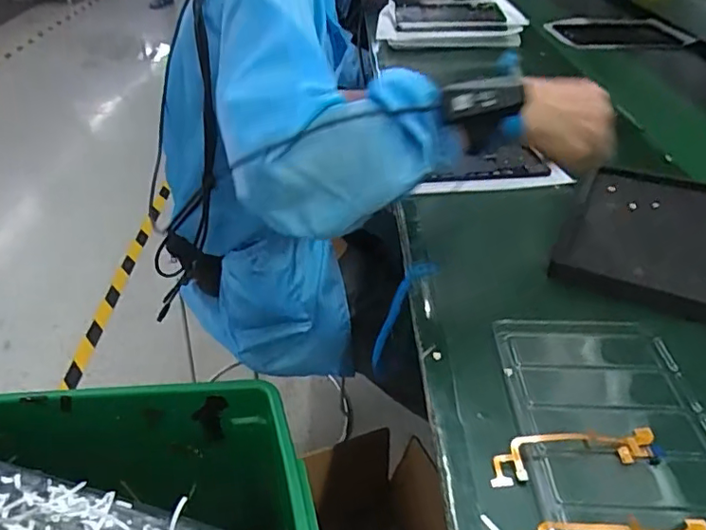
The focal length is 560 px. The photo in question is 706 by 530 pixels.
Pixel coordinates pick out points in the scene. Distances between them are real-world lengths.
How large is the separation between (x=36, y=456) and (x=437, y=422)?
1.711 feet

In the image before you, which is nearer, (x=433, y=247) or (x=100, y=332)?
(x=433, y=247)

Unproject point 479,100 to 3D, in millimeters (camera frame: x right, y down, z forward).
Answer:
(111, -145, 501)

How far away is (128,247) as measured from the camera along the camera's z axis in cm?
189.1

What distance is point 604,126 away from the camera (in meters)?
0.602

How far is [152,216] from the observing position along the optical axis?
2027 millimetres

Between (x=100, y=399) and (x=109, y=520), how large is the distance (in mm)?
138

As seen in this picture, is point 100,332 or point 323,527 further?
point 100,332

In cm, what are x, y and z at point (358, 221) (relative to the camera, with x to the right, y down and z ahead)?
(0.5, -4.0, 50.8)

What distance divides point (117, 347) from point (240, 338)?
3.162 ft

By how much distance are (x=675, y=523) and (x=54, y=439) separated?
0.641m

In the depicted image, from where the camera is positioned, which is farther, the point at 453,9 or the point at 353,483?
the point at 453,9

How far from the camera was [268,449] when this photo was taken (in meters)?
0.695

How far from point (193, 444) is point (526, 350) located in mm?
416

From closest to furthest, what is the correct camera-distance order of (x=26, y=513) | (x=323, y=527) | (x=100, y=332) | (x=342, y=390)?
(x=26, y=513) < (x=323, y=527) < (x=342, y=390) < (x=100, y=332)

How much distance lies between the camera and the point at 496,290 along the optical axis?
0.805 meters

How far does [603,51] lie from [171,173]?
1.067 meters

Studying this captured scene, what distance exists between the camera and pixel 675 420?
1.490ft

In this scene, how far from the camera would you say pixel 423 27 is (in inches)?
56.21

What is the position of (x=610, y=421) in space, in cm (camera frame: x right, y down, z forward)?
(19.9, 12.2, 45.1)

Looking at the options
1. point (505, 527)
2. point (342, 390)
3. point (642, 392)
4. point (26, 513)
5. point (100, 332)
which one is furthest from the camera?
point (100, 332)

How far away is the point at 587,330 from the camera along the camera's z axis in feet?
1.730

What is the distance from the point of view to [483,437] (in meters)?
0.431
